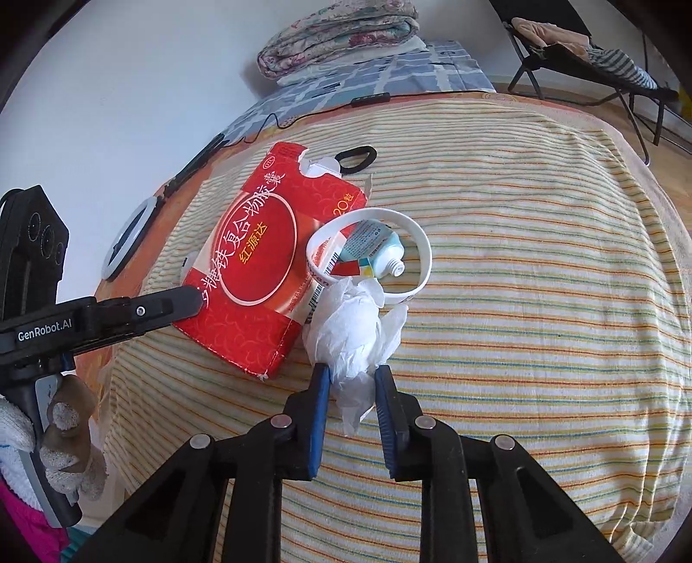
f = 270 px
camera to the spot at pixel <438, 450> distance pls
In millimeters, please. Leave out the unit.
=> 62
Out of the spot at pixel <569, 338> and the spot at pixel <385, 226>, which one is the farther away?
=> spot at pixel <385, 226>
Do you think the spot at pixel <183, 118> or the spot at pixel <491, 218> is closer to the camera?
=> spot at pixel <491, 218>
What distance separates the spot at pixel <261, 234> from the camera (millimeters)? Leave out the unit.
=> 151
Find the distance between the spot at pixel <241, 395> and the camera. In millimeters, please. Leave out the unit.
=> 153
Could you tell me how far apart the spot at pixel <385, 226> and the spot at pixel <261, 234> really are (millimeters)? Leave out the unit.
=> 75
